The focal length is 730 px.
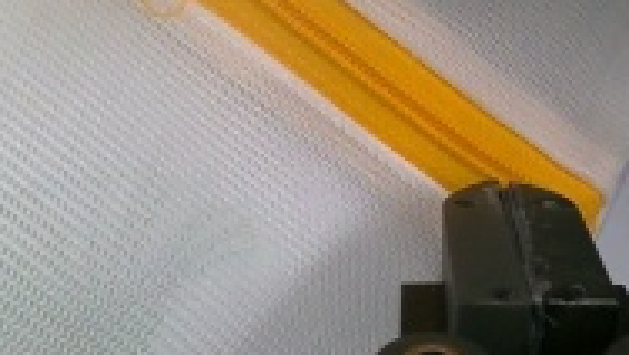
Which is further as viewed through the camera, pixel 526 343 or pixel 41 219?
pixel 41 219

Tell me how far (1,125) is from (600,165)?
0.092 m

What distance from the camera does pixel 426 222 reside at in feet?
0.359

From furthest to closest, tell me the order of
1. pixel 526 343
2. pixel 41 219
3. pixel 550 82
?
pixel 550 82
pixel 41 219
pixel 526 343

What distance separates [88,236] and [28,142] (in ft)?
0.052

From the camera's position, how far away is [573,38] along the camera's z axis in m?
0.135

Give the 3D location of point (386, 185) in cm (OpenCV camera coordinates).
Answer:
(1.1, 0.1, 11.1)

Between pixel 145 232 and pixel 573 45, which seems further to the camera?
pixel 573 45

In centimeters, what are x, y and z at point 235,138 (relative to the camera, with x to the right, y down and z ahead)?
(-1.1, -0.5, 11.0)

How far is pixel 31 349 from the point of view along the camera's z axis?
0.091 m

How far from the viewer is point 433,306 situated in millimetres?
85

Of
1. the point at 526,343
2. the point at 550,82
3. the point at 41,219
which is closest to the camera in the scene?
the point at 526,343

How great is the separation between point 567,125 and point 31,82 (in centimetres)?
8.4

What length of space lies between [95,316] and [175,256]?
13 mm

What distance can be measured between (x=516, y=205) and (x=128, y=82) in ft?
0.192

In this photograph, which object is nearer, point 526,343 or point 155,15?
point 526,343

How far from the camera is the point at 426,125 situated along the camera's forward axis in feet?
0.387

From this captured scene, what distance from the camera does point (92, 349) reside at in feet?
0.301

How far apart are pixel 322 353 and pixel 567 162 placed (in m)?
0.055

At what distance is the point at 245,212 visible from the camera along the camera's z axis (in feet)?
0.344

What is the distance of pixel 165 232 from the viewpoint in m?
0.101

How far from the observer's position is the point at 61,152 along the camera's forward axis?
0.342 feet

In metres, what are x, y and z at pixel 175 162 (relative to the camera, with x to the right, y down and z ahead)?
(-0.019, -0.002, 0.107)
